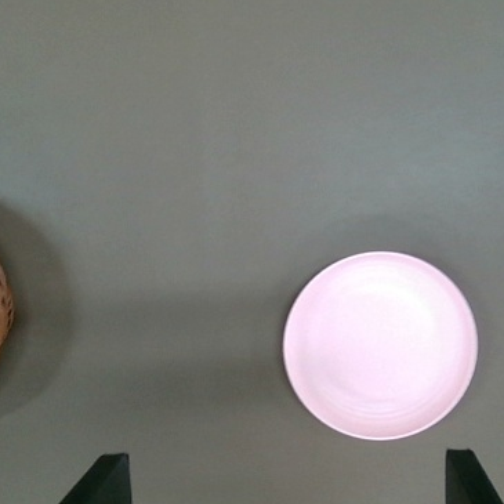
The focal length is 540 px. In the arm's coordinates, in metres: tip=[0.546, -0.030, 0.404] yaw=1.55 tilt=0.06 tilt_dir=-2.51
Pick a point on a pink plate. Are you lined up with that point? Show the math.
Pink plate: pixel (379, 347)
Where the gripper would land: (323, 297)
Gap right in the image ≈ 0.056 m
Gap up in the image ≈ -0.055 m
Image right, in the arm's axes = (cos(yaw), sin(yaw)) = (cos(1.55), sin(1.55)) = (0.021, 1.000)
Image up, in the arm's axes = (-sin(yaw), cos(yaw)) = (-1.000, 0.021)
Move = gap right * image right + gap up * image up = 0.056 * (0.021, 1.000) + (-0.055) * (-1.000, 0.021) = (0.056, 0.055) m
New position = tip + move = (0.546, -0.030) + (0.056, 0.055) = (0.602, 0.025) m
Distance to move = sqrt(0.056^2 + 0.055^2) = 0.078 m
Lined up (within 0.02 m)? 0.078 >= 0.02, so no
